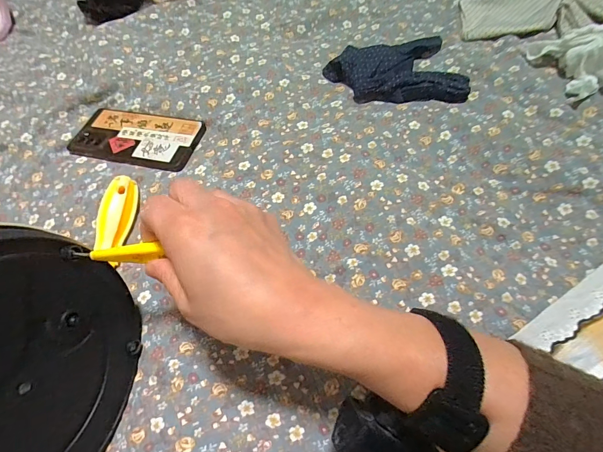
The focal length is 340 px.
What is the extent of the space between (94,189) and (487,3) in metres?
0.547

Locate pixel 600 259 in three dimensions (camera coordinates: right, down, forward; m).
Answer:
(0.273, 0.031, 0.308)

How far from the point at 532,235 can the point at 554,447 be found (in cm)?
20.5

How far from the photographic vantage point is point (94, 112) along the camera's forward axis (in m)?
0.455

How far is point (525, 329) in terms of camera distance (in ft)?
0.938

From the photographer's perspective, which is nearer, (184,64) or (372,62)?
(372,62)

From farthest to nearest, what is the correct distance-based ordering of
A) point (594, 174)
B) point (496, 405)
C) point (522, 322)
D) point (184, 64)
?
point (184, 64) → point (594, 174) → point (522, 322) → point (496, 405)

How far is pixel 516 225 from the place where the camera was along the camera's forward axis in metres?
0.324

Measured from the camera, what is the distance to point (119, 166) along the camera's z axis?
40.2 cm

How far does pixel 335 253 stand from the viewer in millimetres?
315

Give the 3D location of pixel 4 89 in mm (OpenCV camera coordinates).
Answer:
(-420, -193, 477)

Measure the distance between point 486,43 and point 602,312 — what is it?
0.332 m

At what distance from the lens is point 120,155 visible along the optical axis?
0.405 meters

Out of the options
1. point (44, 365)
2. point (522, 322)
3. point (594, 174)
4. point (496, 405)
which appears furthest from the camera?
point (594, 174)

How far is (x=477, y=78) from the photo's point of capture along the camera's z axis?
38.9cm

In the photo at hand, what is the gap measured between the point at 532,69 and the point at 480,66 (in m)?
0.055

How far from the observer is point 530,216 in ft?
1.077

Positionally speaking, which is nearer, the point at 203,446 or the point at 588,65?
the point at 203,446

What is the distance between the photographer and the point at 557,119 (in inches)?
13.92

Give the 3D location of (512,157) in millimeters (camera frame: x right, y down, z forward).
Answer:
(216, -70, 344)

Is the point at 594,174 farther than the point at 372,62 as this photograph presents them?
No

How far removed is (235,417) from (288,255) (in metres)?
0.155

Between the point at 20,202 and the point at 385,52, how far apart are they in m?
0.465
